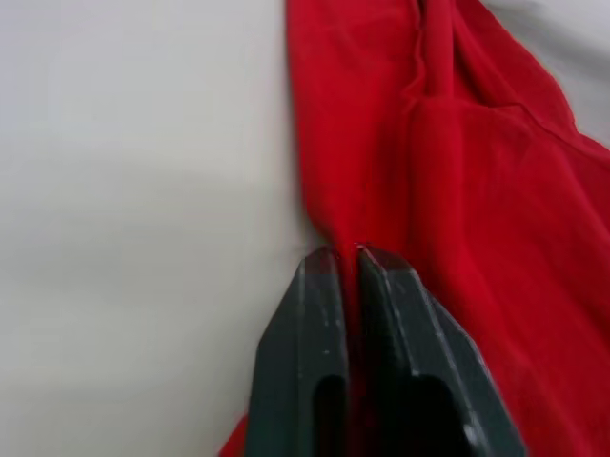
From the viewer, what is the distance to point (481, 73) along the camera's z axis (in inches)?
6.22

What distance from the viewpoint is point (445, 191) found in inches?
4.30

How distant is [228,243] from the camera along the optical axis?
9.8cm

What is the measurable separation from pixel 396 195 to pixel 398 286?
0.048 meters

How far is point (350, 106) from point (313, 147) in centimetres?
2.5

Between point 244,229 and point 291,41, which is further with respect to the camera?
point 291,41

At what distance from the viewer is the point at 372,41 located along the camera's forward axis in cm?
14.7

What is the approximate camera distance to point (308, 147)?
4.38 inches

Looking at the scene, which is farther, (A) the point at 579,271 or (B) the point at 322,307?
(A) the point at 579,271

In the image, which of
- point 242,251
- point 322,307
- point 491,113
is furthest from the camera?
point 491,113

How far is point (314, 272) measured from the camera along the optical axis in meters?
0.074

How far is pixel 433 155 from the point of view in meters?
0.113

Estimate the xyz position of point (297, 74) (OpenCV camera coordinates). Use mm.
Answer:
(-3, -52, 129)

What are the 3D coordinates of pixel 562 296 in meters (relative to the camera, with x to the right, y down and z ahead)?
(0.081, 0.022, 0.117)

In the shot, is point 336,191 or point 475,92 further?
point 475,92

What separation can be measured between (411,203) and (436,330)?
5.4 centimetres

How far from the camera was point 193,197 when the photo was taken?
9.9 cm

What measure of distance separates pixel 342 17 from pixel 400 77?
37mm

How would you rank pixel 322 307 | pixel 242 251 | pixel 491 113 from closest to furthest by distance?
pixel 322 307
pixel 242 251
pixel 491 113

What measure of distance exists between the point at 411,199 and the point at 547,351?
56 mm

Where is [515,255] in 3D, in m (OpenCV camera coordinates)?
(0.066, 0.009, 0.118)

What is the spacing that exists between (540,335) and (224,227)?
9.4cm

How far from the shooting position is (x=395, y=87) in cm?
13.6
